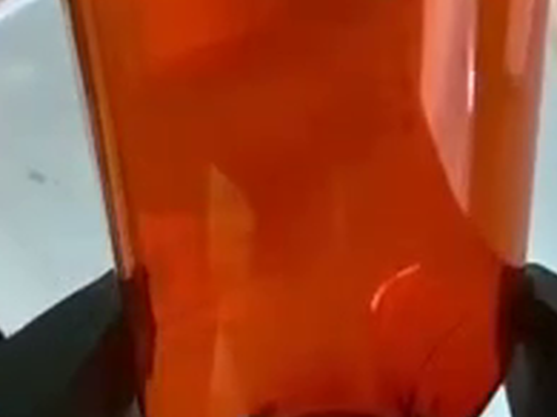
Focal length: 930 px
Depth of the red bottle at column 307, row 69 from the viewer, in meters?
0.078
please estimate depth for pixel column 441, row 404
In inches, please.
3.7
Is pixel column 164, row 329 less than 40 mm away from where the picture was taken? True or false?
False
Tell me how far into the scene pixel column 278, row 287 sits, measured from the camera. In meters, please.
0.087
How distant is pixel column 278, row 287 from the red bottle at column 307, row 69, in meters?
0.021
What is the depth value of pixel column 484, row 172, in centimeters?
8.6
